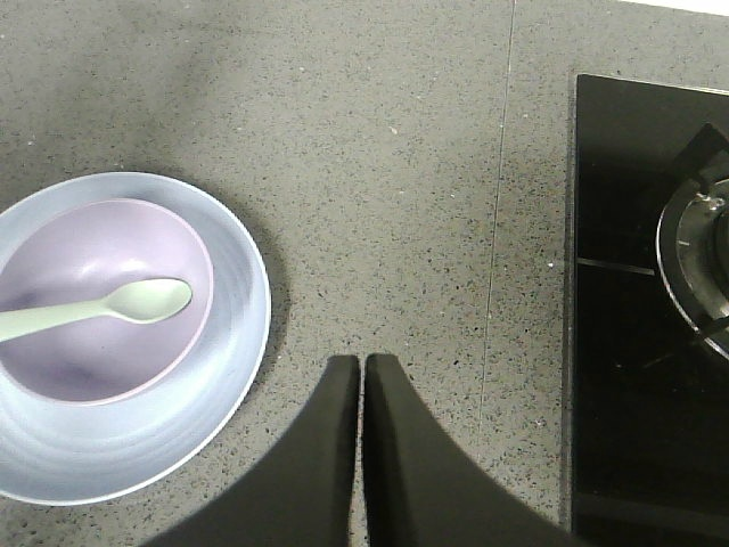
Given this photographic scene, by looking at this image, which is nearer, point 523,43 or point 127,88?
point 127,88

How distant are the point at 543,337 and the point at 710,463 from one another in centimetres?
12.3

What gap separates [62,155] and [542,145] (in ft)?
1.29

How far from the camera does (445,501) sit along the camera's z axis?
2.67 inches

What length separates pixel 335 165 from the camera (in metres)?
0.46

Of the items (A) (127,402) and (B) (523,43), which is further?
(B) (523,43)

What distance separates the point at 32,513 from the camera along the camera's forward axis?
33.6 cm

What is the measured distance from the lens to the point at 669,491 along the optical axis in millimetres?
351

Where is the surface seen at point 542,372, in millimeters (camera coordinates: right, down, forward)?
(119, 79, 389)

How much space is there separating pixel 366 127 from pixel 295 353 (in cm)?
20.5

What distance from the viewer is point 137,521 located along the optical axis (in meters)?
0.34

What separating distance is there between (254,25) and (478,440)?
1.351 ft

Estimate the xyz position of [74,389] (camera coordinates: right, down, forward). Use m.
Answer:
(-0.174, 0.079, 0.336)

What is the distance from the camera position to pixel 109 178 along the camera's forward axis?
1.363 ft

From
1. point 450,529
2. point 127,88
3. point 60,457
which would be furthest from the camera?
point 127,88

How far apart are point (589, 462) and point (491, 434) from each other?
0.06 m

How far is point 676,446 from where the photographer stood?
364 millimetres

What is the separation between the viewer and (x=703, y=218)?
43.2cm

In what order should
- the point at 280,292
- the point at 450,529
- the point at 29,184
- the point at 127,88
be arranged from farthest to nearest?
1. the point at 127,88
2. the point at 29,184
3. the point at 280,292
4. the point at 450,529

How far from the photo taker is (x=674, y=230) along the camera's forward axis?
429 mm

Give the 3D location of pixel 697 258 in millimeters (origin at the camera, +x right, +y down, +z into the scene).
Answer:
(240, 2, 418)

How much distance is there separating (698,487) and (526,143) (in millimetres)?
278

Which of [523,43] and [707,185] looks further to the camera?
[523,43]
